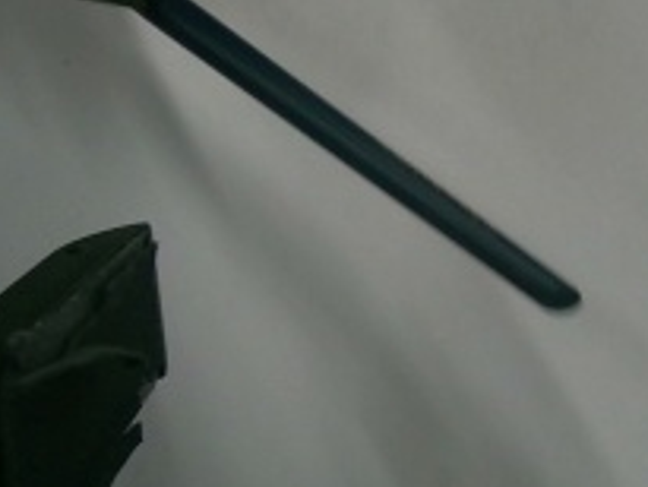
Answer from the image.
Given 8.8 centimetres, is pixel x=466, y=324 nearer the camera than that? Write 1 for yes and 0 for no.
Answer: 0
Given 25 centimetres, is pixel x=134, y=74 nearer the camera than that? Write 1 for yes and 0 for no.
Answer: 1
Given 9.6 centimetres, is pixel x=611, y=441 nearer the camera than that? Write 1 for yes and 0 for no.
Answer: 0
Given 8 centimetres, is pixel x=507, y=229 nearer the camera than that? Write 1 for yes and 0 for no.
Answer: 0
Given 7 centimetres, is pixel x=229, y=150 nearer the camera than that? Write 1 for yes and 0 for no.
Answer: 0
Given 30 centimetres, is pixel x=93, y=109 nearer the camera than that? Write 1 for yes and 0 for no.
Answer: 1
